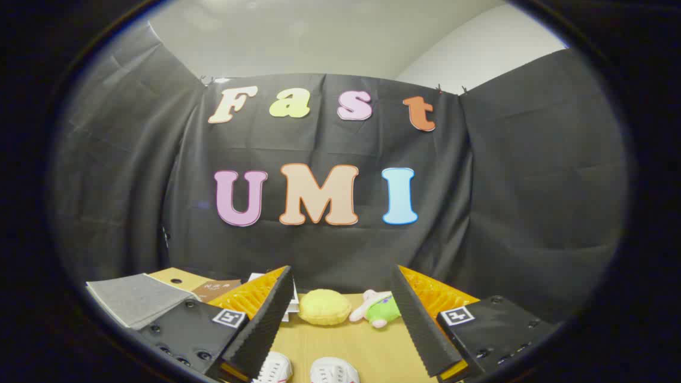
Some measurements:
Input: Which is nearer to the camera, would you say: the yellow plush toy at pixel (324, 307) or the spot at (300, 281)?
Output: the yellow plush toy at pixel (324, 307)
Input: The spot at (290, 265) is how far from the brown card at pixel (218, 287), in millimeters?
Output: roughly 409 mm
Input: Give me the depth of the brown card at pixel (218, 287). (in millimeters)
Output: roughly 527 mm
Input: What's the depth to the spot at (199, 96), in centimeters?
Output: roughly 99.7 cm
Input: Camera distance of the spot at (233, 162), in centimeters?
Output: roughly 97.2 cm
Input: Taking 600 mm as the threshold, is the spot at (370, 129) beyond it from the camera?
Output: yes
